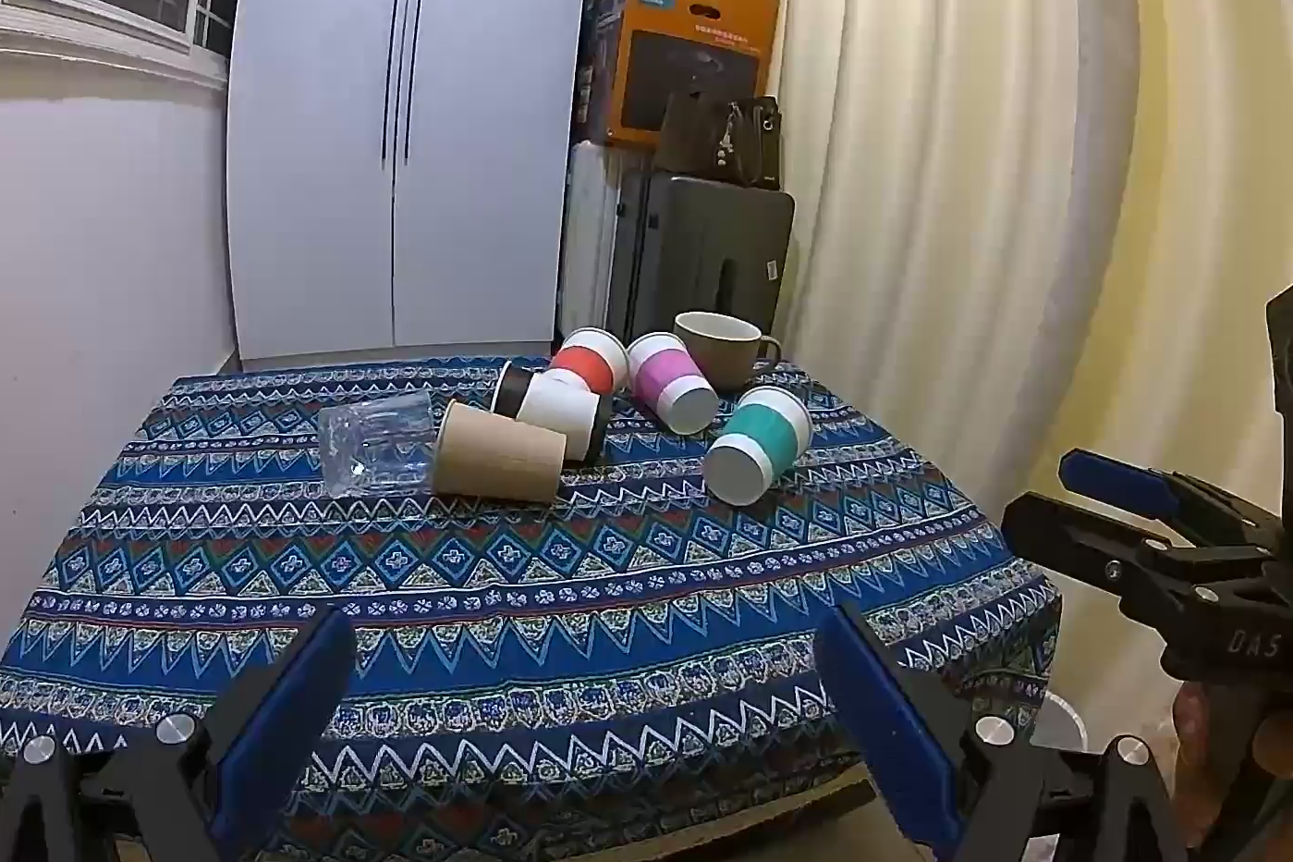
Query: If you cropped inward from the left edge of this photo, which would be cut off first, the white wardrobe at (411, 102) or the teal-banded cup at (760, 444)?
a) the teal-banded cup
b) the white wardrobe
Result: b
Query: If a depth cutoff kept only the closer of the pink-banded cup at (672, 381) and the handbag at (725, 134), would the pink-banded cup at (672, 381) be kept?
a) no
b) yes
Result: b
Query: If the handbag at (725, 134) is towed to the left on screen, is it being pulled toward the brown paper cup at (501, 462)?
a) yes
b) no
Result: a
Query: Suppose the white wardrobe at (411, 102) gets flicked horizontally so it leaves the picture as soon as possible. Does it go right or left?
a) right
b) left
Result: b
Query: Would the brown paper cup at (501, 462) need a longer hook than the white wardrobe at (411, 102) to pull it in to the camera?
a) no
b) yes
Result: a
